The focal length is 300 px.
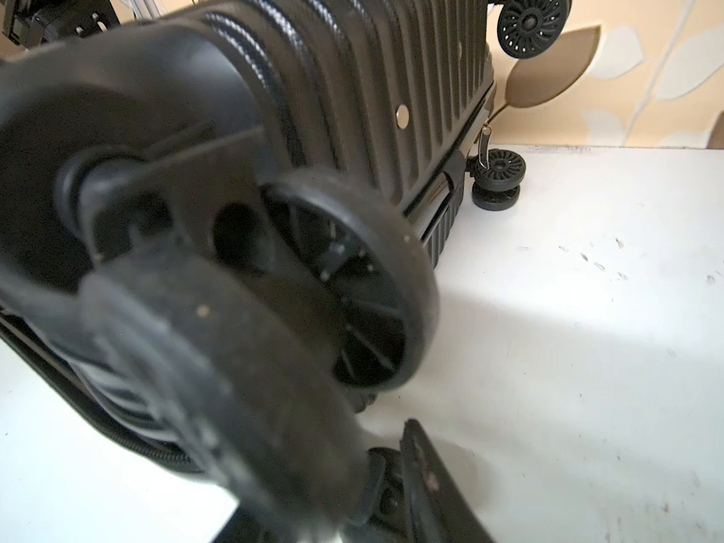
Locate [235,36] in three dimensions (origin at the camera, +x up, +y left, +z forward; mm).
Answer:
(72, 42, 96)

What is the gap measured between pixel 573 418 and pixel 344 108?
0.226m

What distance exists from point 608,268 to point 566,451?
166 millimetres

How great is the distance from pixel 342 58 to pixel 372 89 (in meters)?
0.020

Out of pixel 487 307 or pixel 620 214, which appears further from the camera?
pixel 620 214

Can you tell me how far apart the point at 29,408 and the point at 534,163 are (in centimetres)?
62.7

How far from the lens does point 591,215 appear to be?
1.107 feet

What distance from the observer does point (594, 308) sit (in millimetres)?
261

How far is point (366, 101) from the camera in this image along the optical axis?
0.136 metres

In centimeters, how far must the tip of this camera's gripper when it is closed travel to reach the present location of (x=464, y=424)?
14.8

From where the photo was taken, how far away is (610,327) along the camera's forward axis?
0.813 feet

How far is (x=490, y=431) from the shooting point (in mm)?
209

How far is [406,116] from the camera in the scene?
0.169 meters

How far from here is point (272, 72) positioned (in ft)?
0.320

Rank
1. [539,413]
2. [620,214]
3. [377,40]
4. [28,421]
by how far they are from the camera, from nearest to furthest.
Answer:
[377,40] → [539,413] → [28,421] → [620,214]

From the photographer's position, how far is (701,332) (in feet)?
0.772

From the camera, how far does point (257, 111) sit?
0.089 metres

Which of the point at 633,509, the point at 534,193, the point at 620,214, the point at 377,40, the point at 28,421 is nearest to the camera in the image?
the point at 377,40

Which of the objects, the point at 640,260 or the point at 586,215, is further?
the point at 586,215

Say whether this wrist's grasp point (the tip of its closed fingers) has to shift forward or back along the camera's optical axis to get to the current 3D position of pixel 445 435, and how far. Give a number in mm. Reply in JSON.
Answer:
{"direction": "forward", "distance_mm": 115}

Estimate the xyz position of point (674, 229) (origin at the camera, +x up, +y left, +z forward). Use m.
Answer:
(0.037, -0.293, 0.307)

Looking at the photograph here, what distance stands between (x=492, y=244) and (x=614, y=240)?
0.349ft

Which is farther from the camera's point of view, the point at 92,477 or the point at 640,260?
the point at 640,260

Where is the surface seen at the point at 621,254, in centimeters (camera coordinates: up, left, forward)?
(1.4, -23.5, 29.4)

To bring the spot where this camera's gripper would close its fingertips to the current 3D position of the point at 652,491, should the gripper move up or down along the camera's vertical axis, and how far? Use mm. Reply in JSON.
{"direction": "down", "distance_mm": 63}

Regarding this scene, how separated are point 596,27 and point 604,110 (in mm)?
97

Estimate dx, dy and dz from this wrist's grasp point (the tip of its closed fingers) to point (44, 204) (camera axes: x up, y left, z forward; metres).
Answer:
(0.063, 0.062, -0.036)
